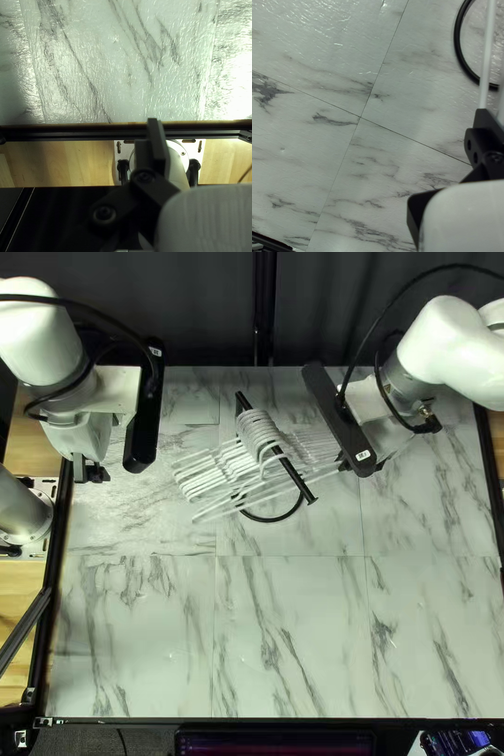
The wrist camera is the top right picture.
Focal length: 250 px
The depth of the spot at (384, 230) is 43.5 centimeters.
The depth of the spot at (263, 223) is 45.2 centimeters.
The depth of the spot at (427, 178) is 40.5 centimeters.
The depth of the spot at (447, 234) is 6.3 centimeters.
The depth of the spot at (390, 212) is 42.5 centimeters.
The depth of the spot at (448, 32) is 35.1 centimeters.
